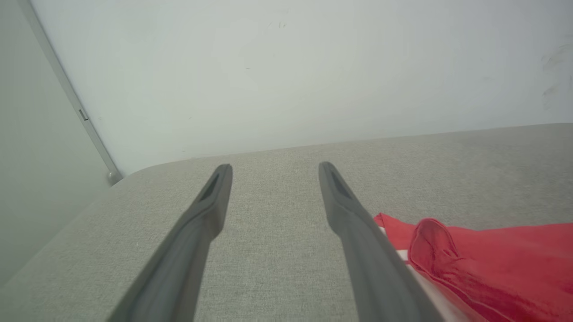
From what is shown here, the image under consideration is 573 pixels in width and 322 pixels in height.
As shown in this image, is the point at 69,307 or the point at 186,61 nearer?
the point at 69,307

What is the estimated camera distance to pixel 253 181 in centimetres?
37.8

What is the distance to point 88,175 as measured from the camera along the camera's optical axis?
69.3 cm

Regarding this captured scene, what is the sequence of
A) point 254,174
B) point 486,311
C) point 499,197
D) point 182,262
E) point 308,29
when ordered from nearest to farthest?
1. point 182,262
2. point 486,311
3. point 499,197
4. point 254,174
5. point 308,29

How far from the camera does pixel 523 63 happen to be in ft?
1.855

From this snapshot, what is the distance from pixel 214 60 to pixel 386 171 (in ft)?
1.726

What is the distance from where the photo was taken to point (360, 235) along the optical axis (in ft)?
0.224

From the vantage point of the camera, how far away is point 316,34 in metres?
0.561

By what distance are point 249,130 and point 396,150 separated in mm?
437

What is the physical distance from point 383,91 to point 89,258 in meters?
0.709

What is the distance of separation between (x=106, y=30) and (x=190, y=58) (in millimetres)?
244

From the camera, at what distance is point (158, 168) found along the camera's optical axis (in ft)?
1.677

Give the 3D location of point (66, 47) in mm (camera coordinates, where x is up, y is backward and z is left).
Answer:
(308, -601, 649)

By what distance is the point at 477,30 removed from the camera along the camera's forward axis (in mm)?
538

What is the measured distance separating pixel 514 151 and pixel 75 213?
1.092 meters

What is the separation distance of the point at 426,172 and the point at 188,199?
379 millimetres

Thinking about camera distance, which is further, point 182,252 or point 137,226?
point 137,226

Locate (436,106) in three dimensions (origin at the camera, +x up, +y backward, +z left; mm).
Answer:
(135, -631, -434)

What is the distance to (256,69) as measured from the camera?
60.9 cm

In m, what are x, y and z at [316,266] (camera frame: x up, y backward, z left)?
(-0.118, -0.224, -0.030)

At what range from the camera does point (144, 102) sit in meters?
0.672

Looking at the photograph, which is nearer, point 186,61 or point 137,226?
point 137,226

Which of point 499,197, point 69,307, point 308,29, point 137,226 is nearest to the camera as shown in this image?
point 69,307
